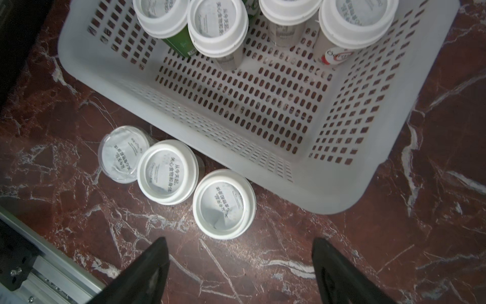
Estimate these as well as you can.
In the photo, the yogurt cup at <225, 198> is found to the left of the gripper.
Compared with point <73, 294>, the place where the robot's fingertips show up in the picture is higher.
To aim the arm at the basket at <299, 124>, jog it 9cm to the right and 1cm up.
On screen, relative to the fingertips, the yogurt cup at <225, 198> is higher.
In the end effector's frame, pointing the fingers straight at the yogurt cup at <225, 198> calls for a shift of 2cm to the left and 5cm down.
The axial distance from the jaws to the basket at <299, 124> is 18cm.
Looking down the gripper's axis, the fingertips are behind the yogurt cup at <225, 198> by 9cm.
